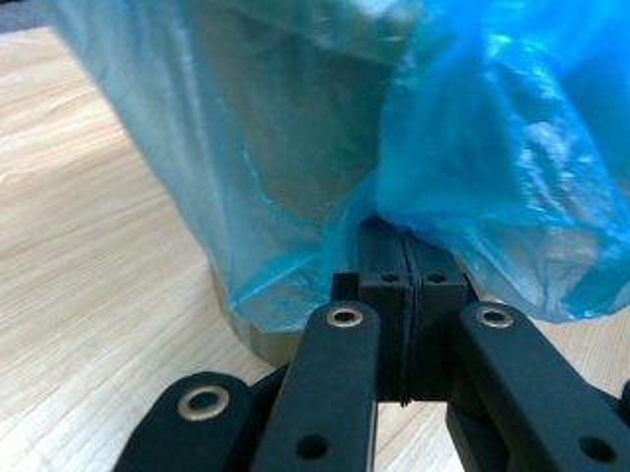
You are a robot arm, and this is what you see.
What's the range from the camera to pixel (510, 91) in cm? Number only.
7.4

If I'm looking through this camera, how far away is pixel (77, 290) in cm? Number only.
25.3

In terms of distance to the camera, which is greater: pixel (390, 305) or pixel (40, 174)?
pixel (40, 174)

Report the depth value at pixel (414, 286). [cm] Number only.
8.0

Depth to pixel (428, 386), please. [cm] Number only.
8.2

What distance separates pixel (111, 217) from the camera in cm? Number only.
29.1

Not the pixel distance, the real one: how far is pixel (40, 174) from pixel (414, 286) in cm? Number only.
31.1

